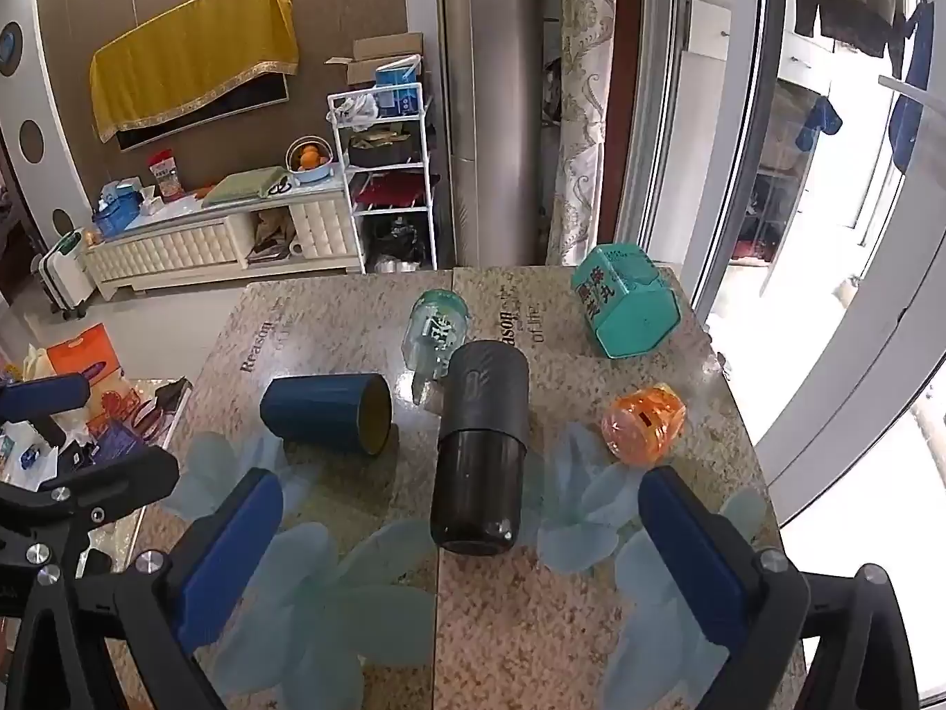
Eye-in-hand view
In the photo, compared with the white shelf rack at pixel (341, 130), is the cup down or up? Down
Is the measured width of the cup above 0.1 m? No
With respect to the cup, where is the white shelf rack at pixel (341, 130) in depth from the camera: closer or farther? Farther
